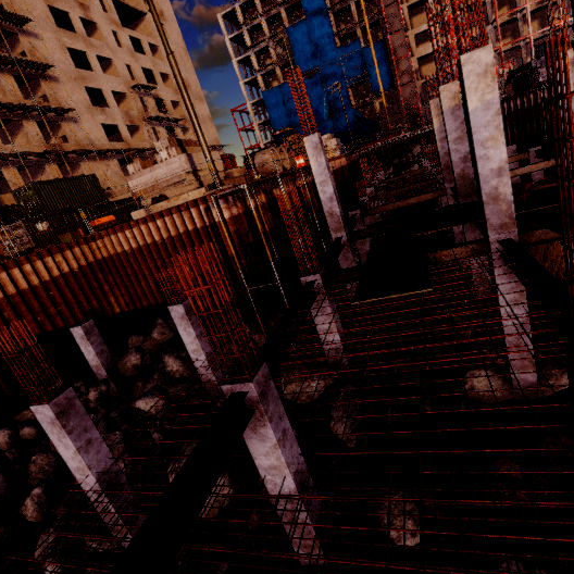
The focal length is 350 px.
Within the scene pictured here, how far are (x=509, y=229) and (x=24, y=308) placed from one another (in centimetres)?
1734

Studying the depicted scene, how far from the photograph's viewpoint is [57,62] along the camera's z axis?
36.6m

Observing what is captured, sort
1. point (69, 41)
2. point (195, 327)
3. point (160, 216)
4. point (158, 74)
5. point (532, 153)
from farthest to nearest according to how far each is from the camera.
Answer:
1. point (158, 74)
2. point (69, 41)
3. point (532, 153)
4. point (160, 216)
5. point (195, 327)

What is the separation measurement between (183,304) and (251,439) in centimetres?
688

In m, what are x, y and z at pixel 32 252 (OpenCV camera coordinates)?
(-12.09, -1.64, 16.89)

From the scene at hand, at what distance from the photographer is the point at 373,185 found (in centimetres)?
2984

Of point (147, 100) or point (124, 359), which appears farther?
point (147, 100)

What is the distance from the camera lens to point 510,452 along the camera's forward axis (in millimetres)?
7730

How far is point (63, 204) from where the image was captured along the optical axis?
28673 millimetres

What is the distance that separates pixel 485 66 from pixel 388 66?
63.8m

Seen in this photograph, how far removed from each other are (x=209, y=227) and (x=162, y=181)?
18.3 feet

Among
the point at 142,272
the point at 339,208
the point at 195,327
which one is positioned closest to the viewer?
the point at 195,327

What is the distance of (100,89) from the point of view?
41.5 m

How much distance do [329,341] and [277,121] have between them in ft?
222

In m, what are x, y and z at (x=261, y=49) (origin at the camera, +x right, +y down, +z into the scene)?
(-4.92, -45.99, 66.91)

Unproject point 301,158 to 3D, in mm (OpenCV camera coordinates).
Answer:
(1241, -10834, 29055)

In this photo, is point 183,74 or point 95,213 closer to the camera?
point 95,213

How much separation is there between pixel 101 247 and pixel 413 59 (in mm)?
64127

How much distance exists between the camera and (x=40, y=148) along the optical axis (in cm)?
3324

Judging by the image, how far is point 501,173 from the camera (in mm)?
7696

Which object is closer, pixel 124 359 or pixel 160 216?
pixel 124 359

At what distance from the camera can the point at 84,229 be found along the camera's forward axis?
29.0 metres

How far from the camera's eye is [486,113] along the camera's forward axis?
7.36 m
